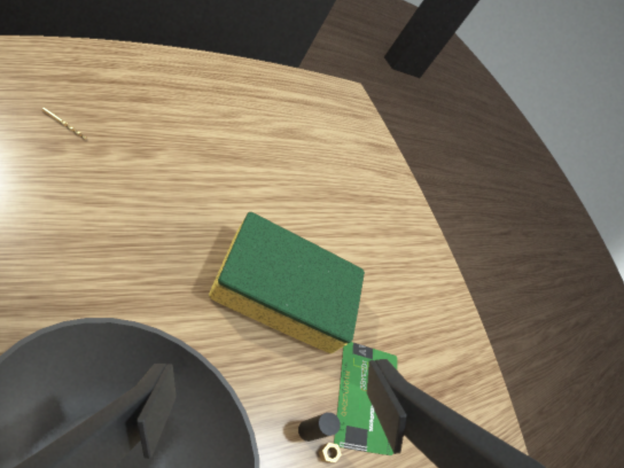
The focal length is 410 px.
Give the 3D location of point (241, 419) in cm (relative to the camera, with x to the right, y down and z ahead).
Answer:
(-3.7, 10.2, 20.9)

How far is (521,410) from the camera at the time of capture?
1.73m

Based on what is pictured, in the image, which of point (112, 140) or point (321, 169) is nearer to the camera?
point (112, 140)

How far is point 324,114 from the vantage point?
0.49m

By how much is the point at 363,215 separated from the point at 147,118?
23.1 cm

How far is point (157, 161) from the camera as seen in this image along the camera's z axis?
1.083ft

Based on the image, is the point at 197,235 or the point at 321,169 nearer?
the point at 197,235

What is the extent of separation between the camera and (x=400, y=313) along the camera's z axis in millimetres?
364

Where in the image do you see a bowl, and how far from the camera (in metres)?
(88,379), 0.204 metres

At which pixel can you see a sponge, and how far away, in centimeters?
[289, 285], 28.7 centimeters

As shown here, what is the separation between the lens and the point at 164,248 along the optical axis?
289 mm

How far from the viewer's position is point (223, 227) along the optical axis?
324 millimetres

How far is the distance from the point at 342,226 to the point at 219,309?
6.08 inches

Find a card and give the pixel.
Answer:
(357, 404)

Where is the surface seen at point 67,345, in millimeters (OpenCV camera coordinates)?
(-134, 62, 193)

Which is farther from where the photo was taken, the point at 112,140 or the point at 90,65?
the point at 90,65

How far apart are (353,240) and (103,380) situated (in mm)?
253

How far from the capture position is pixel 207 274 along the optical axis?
0.29 m

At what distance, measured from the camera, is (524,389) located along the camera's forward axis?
181.9 cm

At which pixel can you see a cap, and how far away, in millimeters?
(319, 427), 237 millimeters

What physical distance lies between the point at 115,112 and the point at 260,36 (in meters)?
0.42
